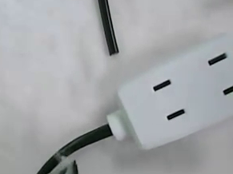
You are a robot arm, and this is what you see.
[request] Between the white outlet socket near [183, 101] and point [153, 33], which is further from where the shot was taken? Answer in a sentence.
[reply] Of point [153, 33] and the white outlet socket near [183, 101], the camera is farther from point [153, 33].
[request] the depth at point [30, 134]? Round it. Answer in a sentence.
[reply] Relative to the camera, point [30, 134] sits at a depth of 15 cm.
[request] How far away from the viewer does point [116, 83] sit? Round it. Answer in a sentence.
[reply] The camera sees point [116, 83] at a depth of 15 cm.
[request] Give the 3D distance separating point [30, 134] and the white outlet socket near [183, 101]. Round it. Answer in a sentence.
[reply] The Euclidean distance from point [30, 134] to the white outlet socket near [183, 101] measures 7 cm.
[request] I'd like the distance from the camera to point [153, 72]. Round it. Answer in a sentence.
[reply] Seen from the camera, point [153, 72] lies at a depth of 13 cm.
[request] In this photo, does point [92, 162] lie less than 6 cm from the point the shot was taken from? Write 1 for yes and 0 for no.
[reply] 0
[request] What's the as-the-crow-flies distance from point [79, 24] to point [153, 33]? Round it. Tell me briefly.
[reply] Straight-line distance, point [79, 24] to point [153, 33]: 3 cm.
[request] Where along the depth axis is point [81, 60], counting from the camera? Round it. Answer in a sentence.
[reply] Point [81, 60] has a depth from the camera of 16 cm.
